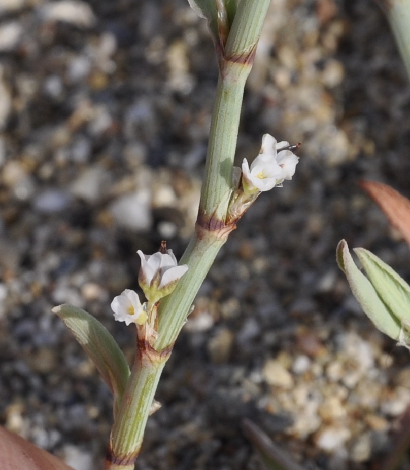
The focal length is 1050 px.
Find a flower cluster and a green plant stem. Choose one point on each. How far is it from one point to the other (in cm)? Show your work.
Flower cluster: pixel (151, 286), depth ≈ 7.6 cm
Green plant stem: pixel (223, 143), depth ≈ 7.7 cm
Offset across the image ≈ 1.2 cm
Depth offset = 7.7 - 7.6 = 0.1 cm
Straight-line distance = sqrt(offset across the image^2 + depth offset^2) = sqrt(1.2^2 + 0.1^2) = 1.2 cm
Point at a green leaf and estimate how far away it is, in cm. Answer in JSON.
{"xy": [98, 348], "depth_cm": 8.5}
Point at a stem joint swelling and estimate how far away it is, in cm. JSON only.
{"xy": [212, 227], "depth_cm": 7.7}
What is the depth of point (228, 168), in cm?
7.6
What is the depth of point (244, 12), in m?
0.075
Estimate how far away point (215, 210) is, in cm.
7.6
